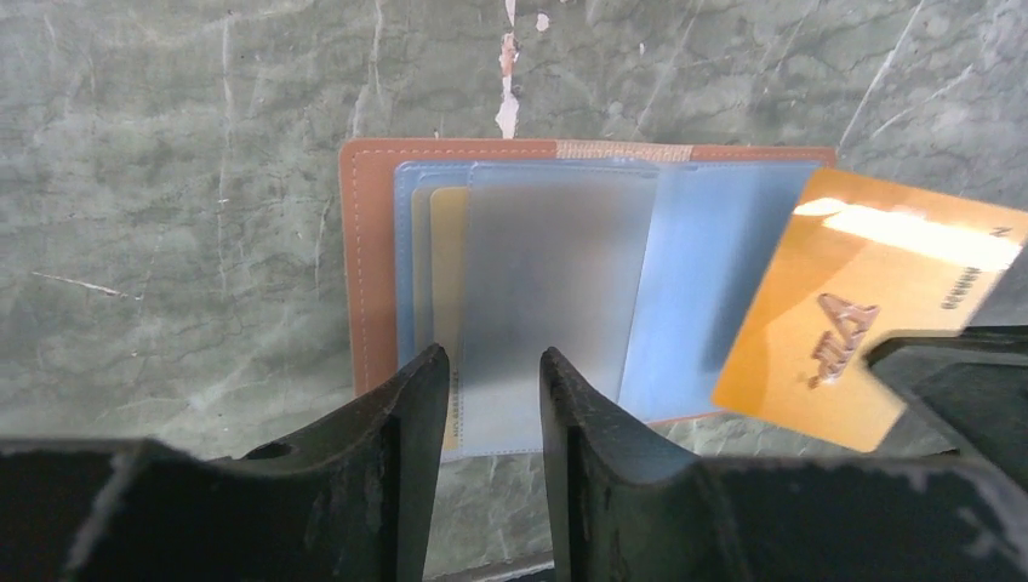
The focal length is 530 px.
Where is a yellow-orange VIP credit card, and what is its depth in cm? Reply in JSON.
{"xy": [894, 255], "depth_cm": 14.4}
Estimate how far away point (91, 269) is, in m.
0.12
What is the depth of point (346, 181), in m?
0.13
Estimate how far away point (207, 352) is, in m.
0.14
